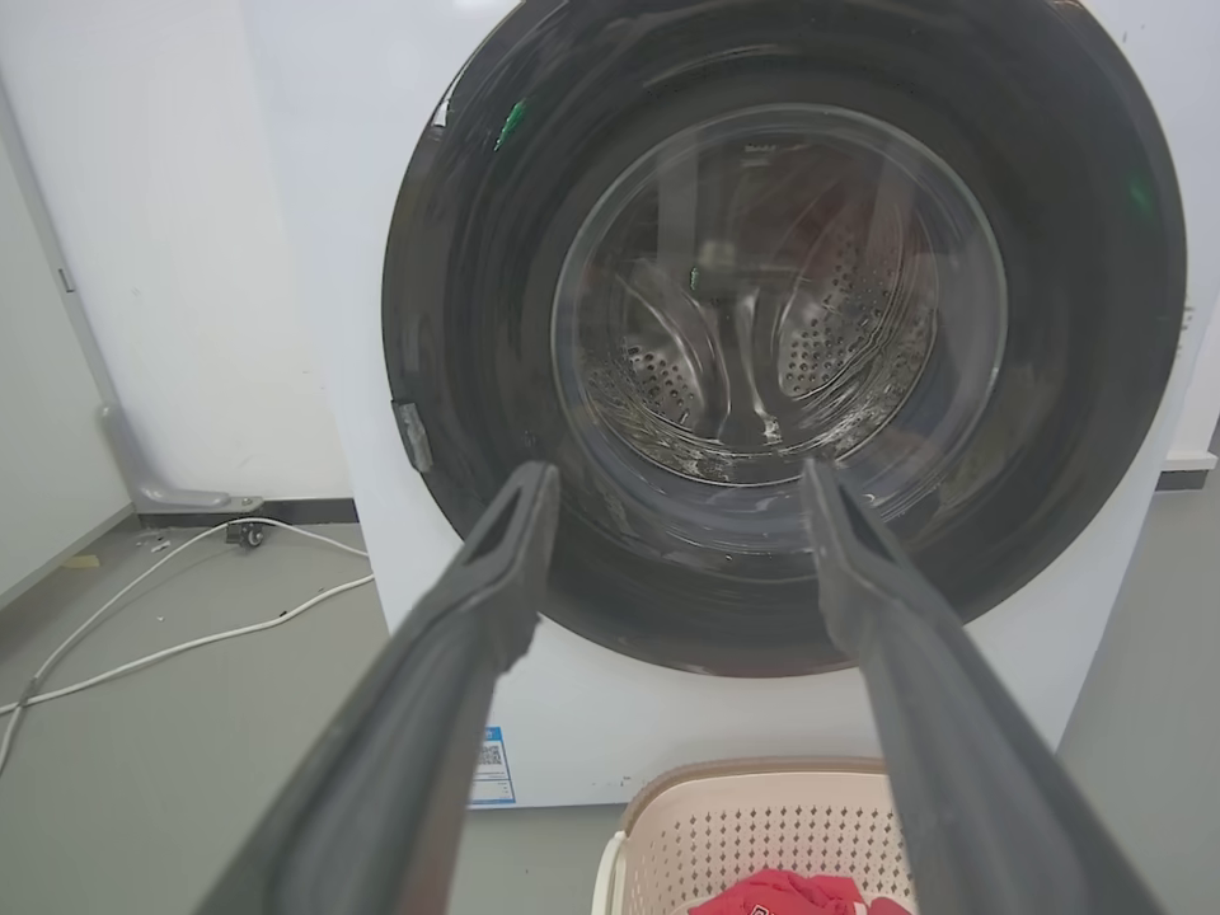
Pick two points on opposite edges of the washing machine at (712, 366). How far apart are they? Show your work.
Real span ≈ 55.1 cm
Edge pixels: (337, 415), (1186, 305)
Apparent span = √((1186 - 337)² + (415 - 305)²) = 856 px
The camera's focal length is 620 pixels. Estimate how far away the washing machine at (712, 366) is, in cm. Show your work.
Distance from the camera = focal length · real span / apparent span = 620 · 55.1 / 856 = 39.9 cm
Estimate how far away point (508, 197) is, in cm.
35.4
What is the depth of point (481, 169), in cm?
34.3
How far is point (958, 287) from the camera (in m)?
0.437
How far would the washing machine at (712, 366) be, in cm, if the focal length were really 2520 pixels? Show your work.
Distance from the camera = focal length · real span / apparent span = 2520 · 55.1 / 856 = 162.2 cm
